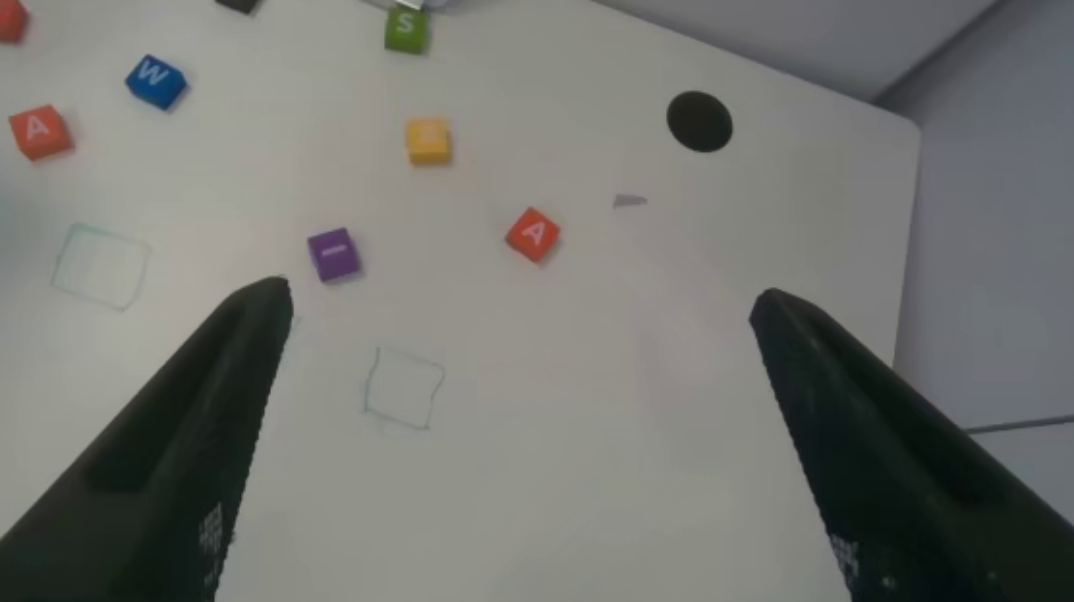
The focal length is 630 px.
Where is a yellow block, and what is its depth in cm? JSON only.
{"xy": [427, 134], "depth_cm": 47.9}
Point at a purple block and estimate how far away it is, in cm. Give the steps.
Pixel: (333, 249)
Endpoints: (326, 232), (341, 276)
Apparent size = √((341 - 326)² + (276 - 232)²) = 46 px
True size ≈ 3.3 cm
Depth = focal length × true size / apparent size = 630 × 3.3 / 46 = 45.2 cm
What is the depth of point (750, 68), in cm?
55.5
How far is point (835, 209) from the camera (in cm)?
52.9
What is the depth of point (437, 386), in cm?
44.8
